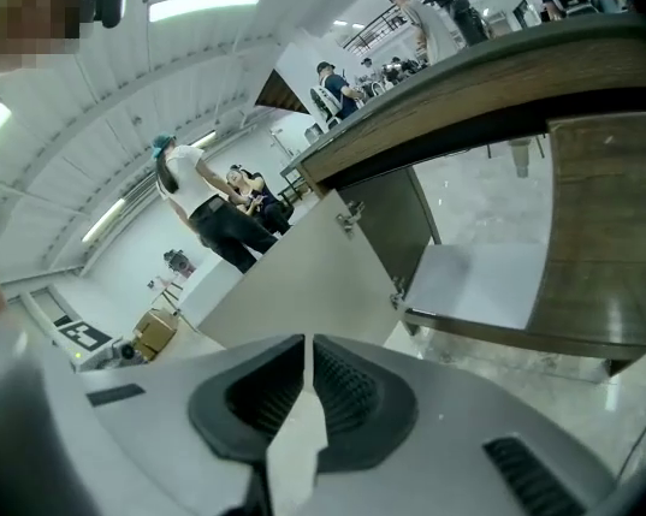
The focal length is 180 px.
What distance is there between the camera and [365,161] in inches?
10.71

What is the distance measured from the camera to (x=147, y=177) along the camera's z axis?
262.1 cm

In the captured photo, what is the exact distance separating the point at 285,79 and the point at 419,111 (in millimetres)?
3988

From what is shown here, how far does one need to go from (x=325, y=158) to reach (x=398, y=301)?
44.6cm

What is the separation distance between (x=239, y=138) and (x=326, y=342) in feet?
17.439

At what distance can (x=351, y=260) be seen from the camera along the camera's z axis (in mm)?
407

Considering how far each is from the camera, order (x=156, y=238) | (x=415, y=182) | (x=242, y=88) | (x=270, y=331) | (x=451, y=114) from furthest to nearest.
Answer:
(x=156, y=238)
(x=242, y=88)
(x=415, y=182)
(x=270, y=331)
(x=451, y=114)

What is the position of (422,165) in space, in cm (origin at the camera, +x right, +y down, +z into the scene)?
(108.4, -97.7, 168.6)

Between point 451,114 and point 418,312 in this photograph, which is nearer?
point 451,114

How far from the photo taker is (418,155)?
0.711 feet

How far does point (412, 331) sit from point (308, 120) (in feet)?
18.503

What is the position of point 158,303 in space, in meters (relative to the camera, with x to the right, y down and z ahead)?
(-3.783, 1.118, 3.216)

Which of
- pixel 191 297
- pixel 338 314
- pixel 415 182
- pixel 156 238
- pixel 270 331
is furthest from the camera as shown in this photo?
pixel 156 238

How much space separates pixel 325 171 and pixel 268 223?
4.972 ft

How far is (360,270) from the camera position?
1.393 feet

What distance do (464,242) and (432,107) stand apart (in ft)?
2.996

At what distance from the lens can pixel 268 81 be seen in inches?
109.92

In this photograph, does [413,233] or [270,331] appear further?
[413,233]

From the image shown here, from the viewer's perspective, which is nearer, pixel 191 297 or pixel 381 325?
pixel 381 325

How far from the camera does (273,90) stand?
307.9 cm

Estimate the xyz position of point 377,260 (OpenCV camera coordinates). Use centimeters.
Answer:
(13.9, 0.7, 45.8)

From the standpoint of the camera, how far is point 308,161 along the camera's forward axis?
32.3 centimetres

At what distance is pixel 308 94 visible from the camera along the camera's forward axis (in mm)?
2572
